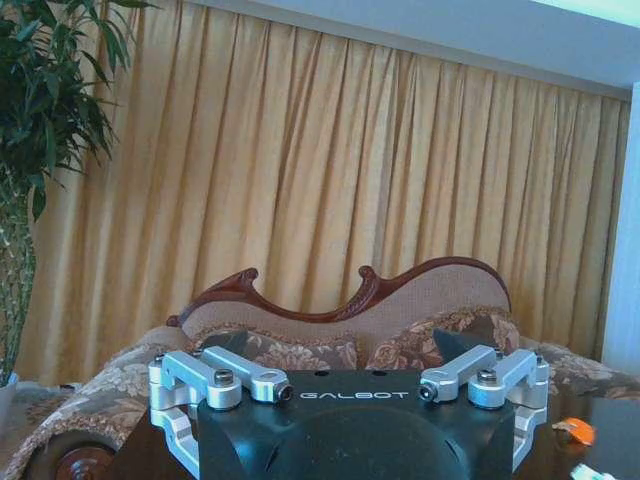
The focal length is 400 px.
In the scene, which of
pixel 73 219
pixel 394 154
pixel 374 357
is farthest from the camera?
pixel 394 154

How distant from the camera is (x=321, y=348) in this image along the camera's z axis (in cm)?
168.4

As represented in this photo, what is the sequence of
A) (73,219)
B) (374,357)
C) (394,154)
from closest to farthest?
(374,357)
(73,219)
(394,154)

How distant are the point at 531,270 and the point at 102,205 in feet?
9.006

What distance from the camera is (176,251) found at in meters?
2.299

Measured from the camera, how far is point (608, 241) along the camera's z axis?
2.776 meters

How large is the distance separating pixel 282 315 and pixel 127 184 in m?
1.208

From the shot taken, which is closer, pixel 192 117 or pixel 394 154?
pixel 192 117

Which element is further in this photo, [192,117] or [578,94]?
[578,94]

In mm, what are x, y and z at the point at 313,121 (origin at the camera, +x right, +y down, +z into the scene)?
(-49, -764, 2428)

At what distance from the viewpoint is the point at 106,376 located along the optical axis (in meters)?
1.117

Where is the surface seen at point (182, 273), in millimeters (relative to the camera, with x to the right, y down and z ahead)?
(-811, 163, 2301)

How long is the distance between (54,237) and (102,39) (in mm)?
1136

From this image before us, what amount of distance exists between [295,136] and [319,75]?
413 mm

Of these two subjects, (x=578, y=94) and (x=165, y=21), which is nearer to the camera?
(x=165, y=21)

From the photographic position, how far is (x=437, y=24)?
6.799 feet

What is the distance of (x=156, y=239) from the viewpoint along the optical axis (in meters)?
2.275

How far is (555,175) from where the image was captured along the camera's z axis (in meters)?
2.732

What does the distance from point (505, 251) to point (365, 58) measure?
1.570 m

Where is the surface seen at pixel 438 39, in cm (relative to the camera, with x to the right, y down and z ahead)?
(66.3, -116.8, 222.0)

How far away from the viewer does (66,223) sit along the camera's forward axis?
2165mm

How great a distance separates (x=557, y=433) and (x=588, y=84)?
9.396 ft

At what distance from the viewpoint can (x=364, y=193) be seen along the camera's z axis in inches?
96.85
